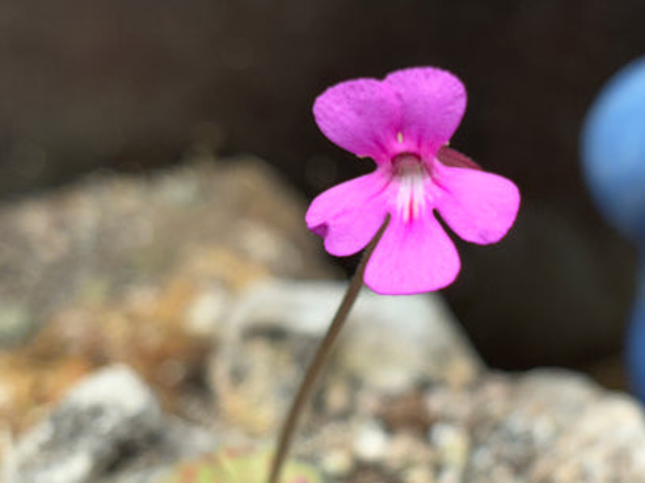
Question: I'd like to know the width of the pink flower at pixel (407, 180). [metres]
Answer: About 0.019 metres

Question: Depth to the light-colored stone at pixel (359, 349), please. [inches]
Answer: About 7.9 inches

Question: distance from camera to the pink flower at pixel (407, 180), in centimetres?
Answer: About 12.6 centimetres

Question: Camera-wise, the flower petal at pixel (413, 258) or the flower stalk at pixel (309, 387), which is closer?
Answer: The flower petal

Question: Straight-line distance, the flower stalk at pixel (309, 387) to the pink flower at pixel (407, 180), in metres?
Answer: About 0.027 metres

